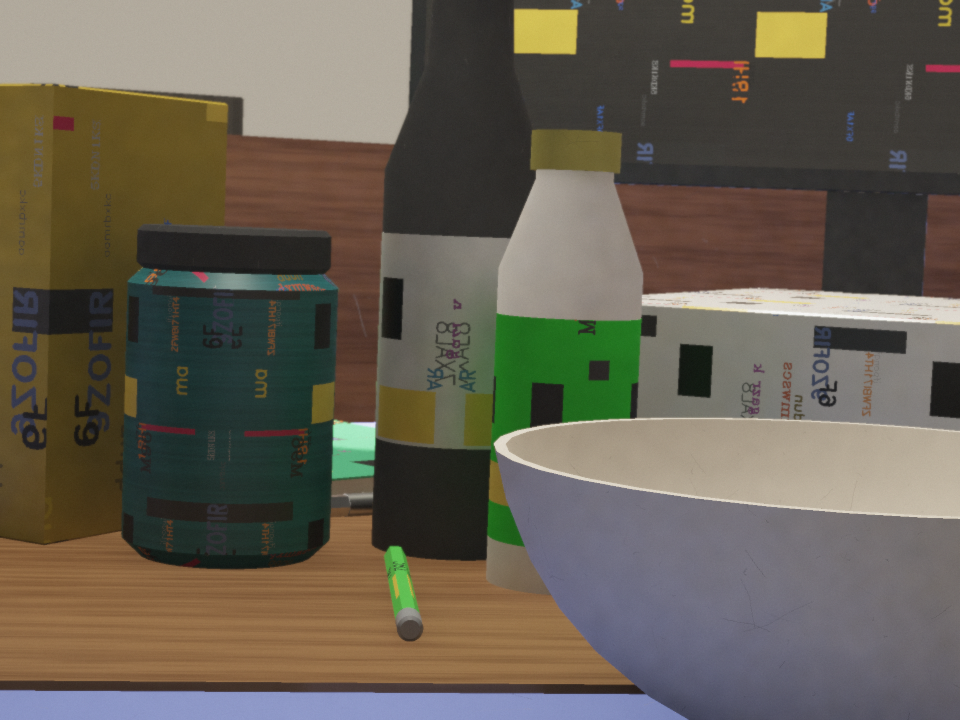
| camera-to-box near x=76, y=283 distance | 65.4 centimetres |
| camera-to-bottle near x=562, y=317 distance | 59.3 centimetres |
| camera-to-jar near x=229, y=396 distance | 61.0 centimetres |
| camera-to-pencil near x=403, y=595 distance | 55.6 centimetres |
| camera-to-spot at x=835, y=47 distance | 101.3 centimetres |
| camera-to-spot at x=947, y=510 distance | 52.9 centimetres |
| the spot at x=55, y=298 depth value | 64.6 centimetres |
